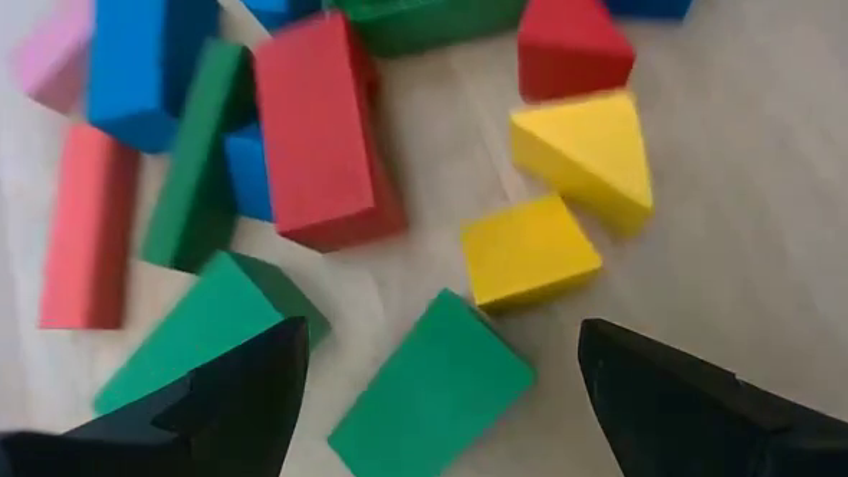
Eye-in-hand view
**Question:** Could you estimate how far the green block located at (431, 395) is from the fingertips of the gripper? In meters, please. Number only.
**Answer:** 0.016

